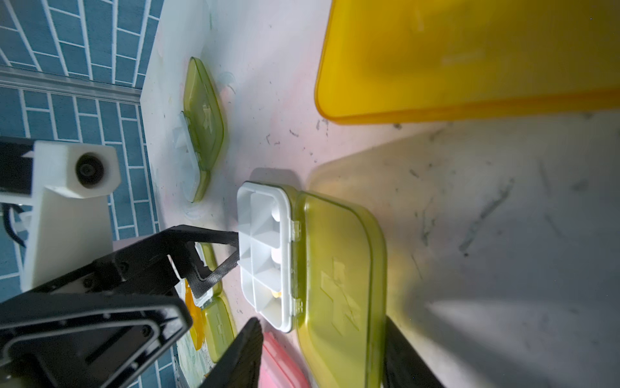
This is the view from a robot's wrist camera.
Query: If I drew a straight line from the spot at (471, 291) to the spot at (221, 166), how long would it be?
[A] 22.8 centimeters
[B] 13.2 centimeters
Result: [A]
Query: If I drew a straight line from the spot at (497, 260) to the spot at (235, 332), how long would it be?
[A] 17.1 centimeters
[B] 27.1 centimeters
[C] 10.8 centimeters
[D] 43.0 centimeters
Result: [B]
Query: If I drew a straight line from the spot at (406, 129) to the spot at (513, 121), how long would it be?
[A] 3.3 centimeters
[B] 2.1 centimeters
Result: [A]
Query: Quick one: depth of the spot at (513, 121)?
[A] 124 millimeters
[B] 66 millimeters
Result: [B]
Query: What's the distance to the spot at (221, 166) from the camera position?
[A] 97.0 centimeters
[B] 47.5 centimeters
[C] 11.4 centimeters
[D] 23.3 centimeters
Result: [D]
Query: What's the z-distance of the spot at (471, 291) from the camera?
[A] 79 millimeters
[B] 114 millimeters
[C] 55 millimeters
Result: [A]
